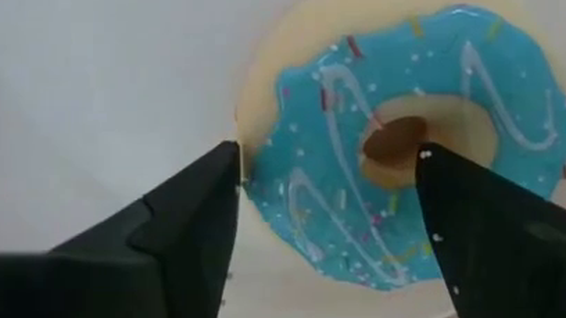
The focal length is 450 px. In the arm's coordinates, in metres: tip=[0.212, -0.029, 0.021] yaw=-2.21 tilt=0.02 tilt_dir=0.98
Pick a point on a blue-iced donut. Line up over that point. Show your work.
Blue-iced donut: at (412, 157)
Going straight down, the gripper lands at: (336, 169)
Gap right in the picture ≈ 0.018 m
Gap up in the picture ≈ 0.003 m
Picture right, in the arm's axes = (cos(yaw), sin(yaw)) = (cos(-2.21), sin(-2.21)) = (-0.597, -0.803)
Picture up, in the arm's axes = (-sin(yaw), cos(yaw)) = (0.803, -0.597)
Move = gap right · picture right + gap up · picture up = 0.018 · (-0.597, -0.803) + 0.003 · (0.803, -0.597) = (-0.008, -0.016) m
Goal = tip + move = (0.212, -0.029) + (-0.008, -0.016) = (0.204, -0.045) m
Distance to move = √((-0.008)² + (-0.016)²) = 0.018 m
Lined up already (within 0.02 m)? 0.018 < 0.02, so yes
